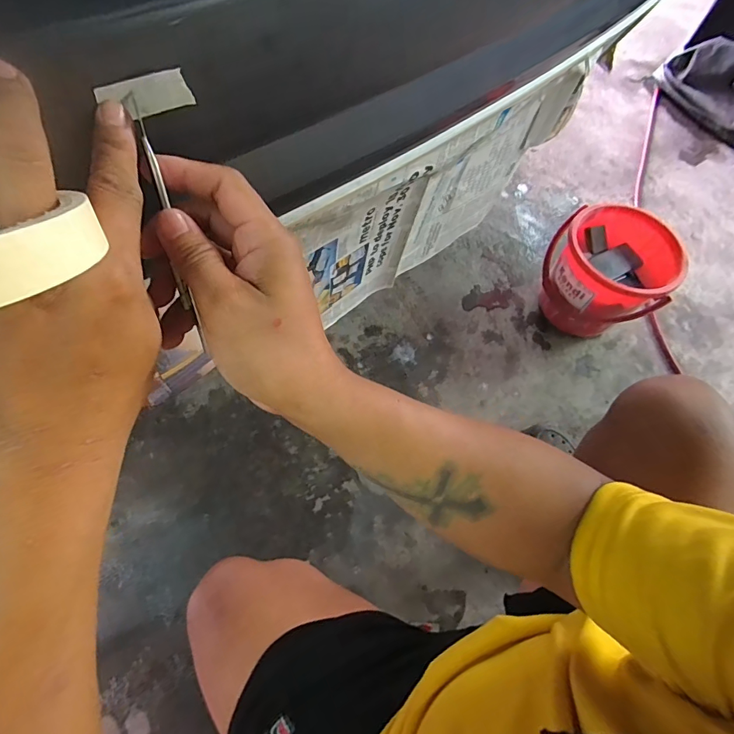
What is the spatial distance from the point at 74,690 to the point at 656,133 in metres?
2.056

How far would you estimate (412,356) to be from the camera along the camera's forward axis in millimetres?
979

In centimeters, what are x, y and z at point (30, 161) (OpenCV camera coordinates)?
(-11.9, -7.2, 14.7)

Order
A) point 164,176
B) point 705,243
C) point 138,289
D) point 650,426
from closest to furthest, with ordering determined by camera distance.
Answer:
point 138,289 < point 164,176 < point 650,426 < point 705,243

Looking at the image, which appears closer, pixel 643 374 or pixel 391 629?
pixel 391 629

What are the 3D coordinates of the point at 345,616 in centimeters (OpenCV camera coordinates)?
(-2.6, 29.5, 49.3)

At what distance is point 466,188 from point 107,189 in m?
0.534

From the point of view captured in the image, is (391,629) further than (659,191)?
No

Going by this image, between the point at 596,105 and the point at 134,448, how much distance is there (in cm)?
192.7

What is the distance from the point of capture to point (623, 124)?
1519 mm

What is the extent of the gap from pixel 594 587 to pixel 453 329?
0.792 metres

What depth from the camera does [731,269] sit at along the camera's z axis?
119.5 cm

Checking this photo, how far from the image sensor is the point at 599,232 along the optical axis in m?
0.960

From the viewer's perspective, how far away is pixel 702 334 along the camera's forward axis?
3.490ft

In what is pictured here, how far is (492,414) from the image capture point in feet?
3.032

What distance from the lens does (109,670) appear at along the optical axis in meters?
0.681

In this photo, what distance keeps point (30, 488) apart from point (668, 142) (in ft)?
6.600

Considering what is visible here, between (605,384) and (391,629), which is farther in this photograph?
(605,384)

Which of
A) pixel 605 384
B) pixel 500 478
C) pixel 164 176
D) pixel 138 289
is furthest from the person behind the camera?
pixel 605 384

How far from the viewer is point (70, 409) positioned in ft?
0.604

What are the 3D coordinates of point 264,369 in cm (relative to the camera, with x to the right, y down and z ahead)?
(-5.3, 0.1, 21.5)

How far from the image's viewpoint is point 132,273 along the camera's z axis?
18.4cm

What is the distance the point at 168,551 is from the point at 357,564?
353mm
